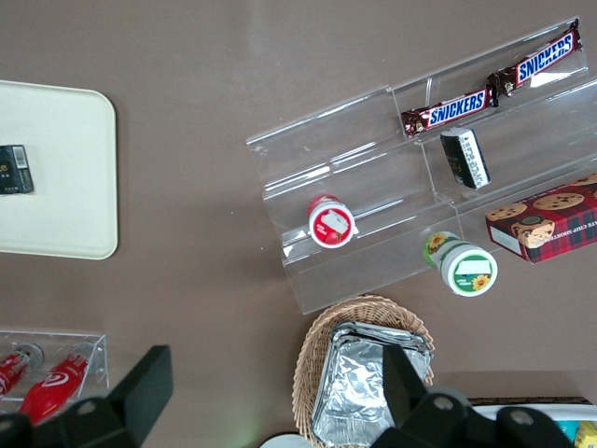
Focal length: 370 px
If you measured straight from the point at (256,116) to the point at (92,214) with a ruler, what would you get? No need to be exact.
303 mm.

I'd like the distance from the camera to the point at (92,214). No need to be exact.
588 mm.

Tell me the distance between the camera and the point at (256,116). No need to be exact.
555 mm.

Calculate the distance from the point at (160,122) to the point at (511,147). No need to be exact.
535 mm.

